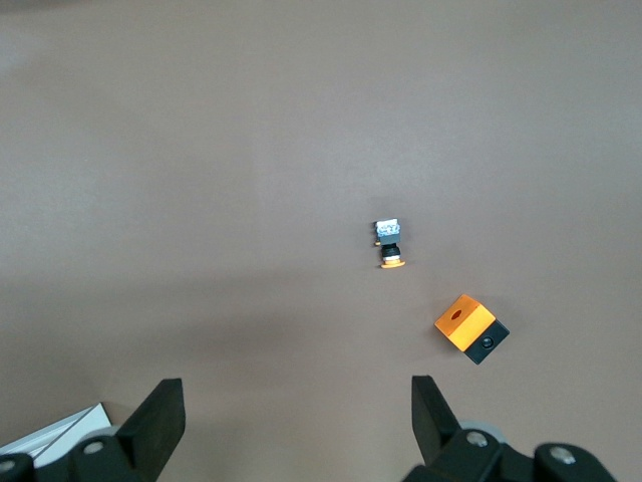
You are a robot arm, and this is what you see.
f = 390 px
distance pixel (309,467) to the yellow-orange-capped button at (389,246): 41.3 centimetres
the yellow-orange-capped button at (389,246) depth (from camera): 61.9 centimetres
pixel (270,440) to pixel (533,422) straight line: 45.8 centimetres
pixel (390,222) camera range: 61.2 centimetres
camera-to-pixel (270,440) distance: 67.1 centimetres
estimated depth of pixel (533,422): 66.9 centimetres
